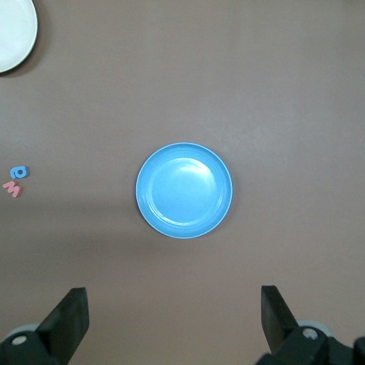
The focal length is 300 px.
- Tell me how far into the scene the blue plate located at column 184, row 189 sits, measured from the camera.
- I'd say 0.620 m.
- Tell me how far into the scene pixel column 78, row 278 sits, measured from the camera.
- I'd say 0.640 m.
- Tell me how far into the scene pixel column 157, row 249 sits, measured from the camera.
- I'd say 0.632 m.
